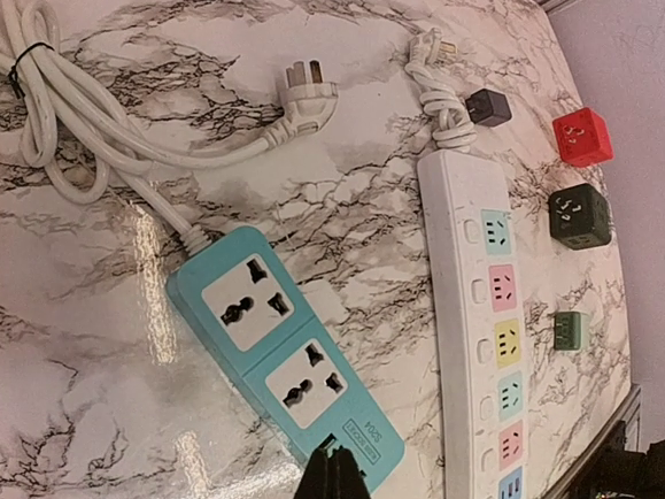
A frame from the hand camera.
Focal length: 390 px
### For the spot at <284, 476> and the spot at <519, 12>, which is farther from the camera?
spot at <519, 12>

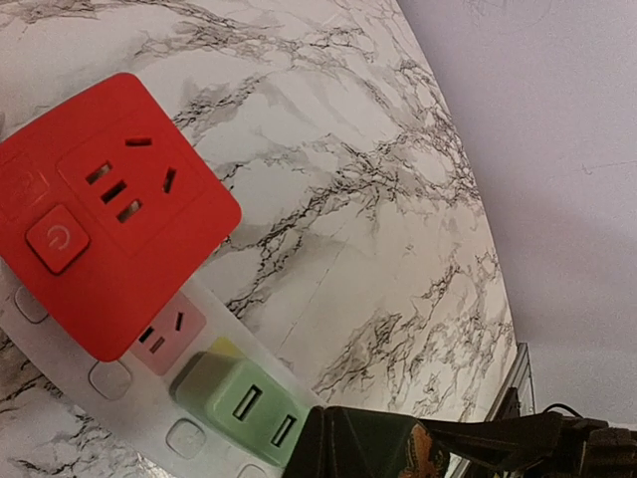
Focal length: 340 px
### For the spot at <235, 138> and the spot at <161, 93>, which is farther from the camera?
spot at <235, 138>

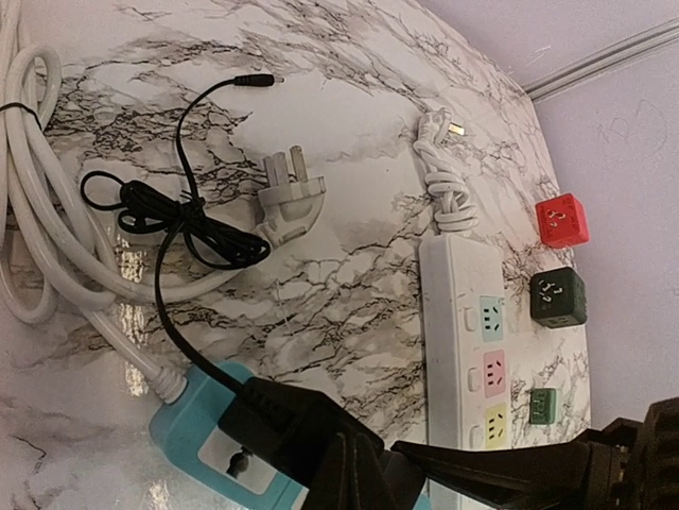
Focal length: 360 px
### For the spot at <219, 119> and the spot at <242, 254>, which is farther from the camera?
spot at <219, 119>

